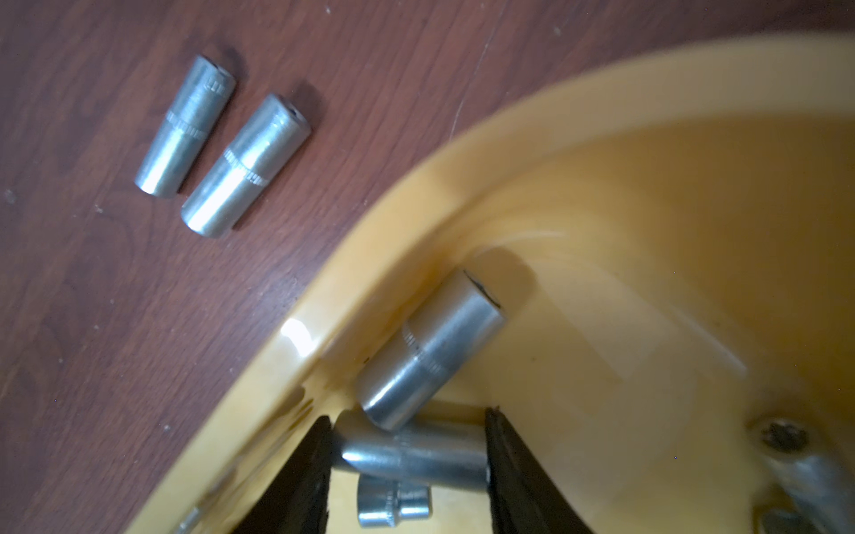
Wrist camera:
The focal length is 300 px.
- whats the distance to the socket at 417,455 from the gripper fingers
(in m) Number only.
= 0.007
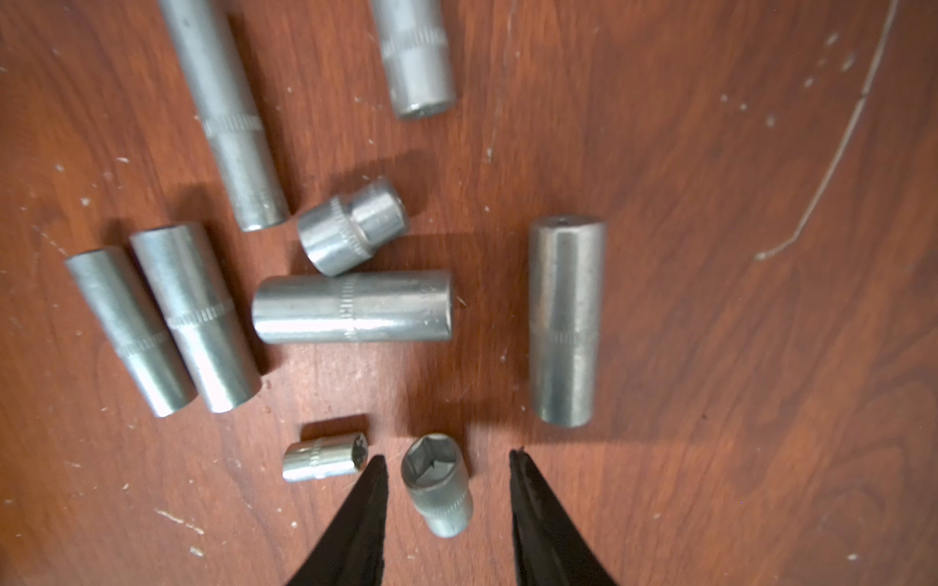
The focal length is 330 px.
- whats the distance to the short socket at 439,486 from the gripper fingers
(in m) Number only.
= 0.009
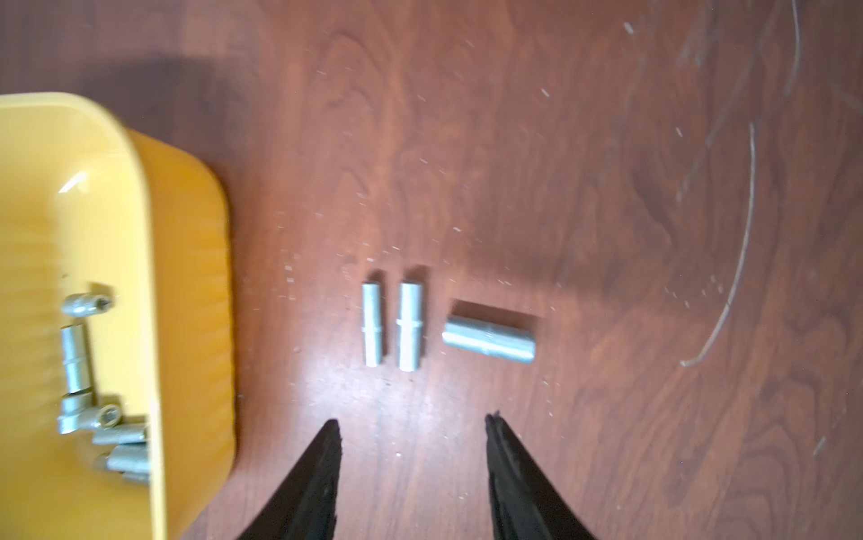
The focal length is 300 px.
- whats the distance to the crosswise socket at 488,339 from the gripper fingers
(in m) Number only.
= 0.076
